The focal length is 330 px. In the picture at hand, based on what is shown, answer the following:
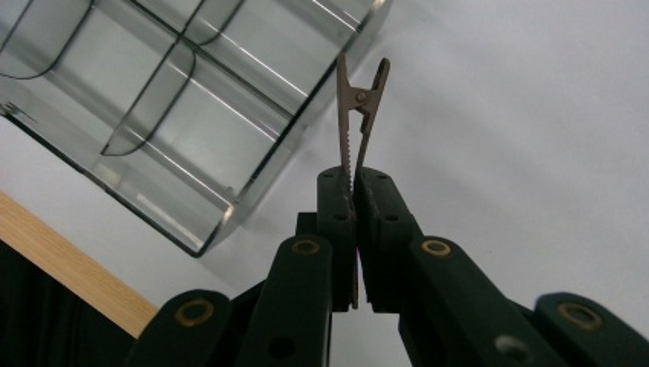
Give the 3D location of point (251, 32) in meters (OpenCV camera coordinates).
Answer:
(-0.033, -0.071, 0.155)

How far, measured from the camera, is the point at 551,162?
153 mm

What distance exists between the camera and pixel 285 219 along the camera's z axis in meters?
0.160

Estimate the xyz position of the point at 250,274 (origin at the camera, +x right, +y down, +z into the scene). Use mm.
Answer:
(-36, 44, 163)

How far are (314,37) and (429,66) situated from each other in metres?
0.055

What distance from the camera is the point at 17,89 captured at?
0.162 m

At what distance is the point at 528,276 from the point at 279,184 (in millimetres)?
127

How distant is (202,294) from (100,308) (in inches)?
6.84

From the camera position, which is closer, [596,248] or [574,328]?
[574,328]

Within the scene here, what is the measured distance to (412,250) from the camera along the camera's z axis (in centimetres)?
6.9

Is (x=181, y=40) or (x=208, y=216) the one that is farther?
(x=208, y=216)

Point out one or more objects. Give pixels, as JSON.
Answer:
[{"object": "metal alligator clip", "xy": [346, 103]}]

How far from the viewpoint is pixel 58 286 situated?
0.834ft

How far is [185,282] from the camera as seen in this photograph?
0.543 feet

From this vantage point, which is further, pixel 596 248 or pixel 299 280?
pixel 596 248

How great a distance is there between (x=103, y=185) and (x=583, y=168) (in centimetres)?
20.2

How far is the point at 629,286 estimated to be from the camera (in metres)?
0.155

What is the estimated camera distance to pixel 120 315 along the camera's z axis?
0.616 ft
